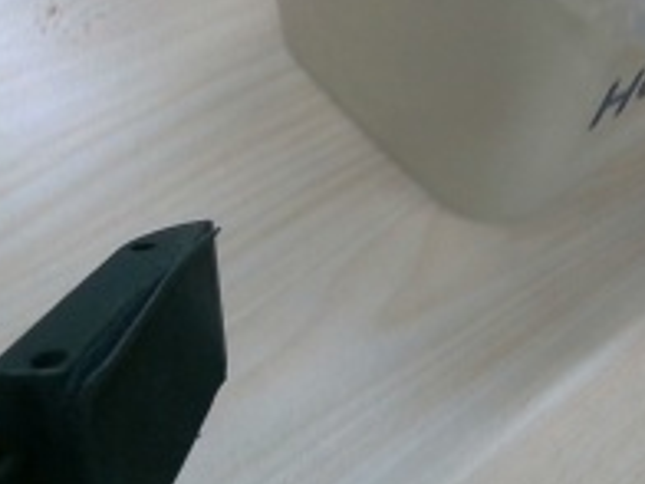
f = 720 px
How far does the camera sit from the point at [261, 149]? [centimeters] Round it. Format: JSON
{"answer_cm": 27}
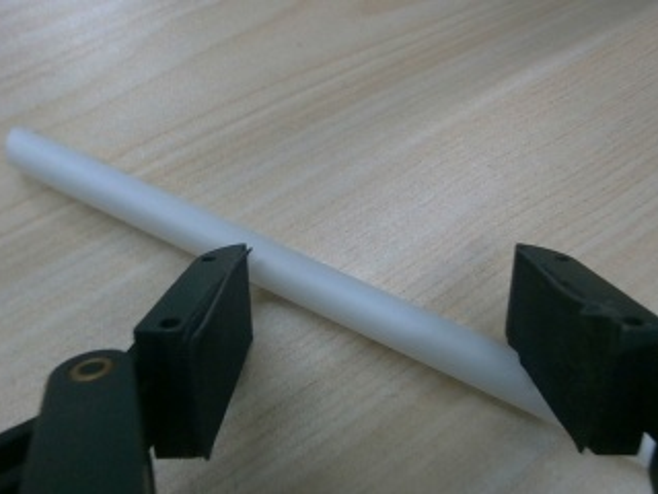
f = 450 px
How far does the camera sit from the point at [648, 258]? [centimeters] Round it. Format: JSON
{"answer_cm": 12}
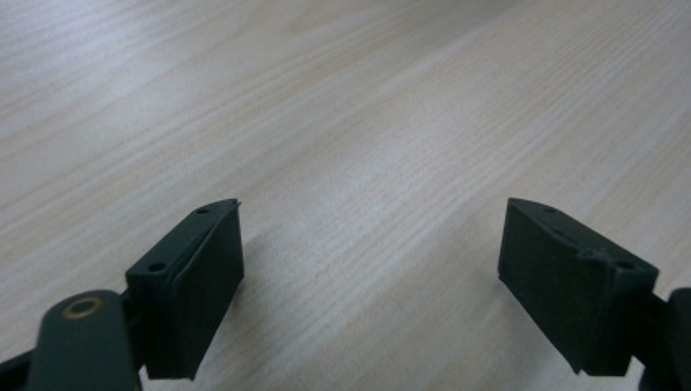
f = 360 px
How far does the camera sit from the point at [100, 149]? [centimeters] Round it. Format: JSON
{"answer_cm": 12}
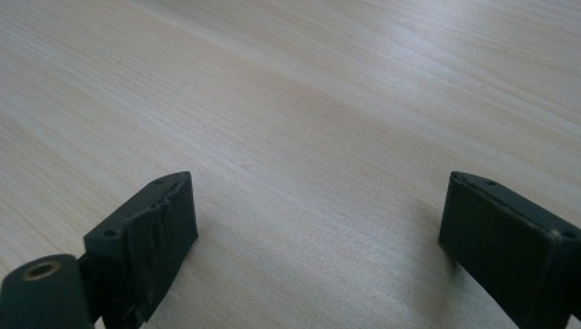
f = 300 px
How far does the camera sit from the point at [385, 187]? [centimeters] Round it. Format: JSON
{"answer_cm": 12}
